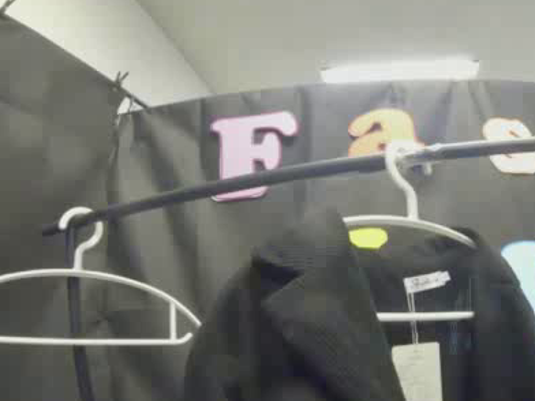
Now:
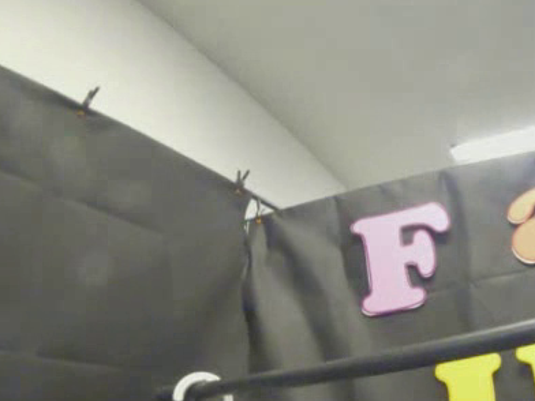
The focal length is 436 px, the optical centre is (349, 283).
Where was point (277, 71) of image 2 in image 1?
out of view
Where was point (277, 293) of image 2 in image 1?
[138, 177]
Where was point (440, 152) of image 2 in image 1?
[310, 74]
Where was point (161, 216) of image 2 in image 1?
[47, 107]
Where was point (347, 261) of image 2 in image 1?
[203, 153]
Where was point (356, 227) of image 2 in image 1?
[215, 125]
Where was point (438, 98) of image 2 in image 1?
[320, 24]
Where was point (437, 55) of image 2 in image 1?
out of view
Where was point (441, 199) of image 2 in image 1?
[293, 109]
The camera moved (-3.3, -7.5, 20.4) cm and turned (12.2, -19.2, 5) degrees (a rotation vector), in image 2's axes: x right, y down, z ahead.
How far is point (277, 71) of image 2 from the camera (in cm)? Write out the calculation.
In image 1: out of view, so can't triangulate
Estimated depth ≈ 229.3 cm
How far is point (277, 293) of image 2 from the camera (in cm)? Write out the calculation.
In image 1: (138, 177)
Lens distortion: too large to triangulate
Estimated depth ≈ 129.5 cm
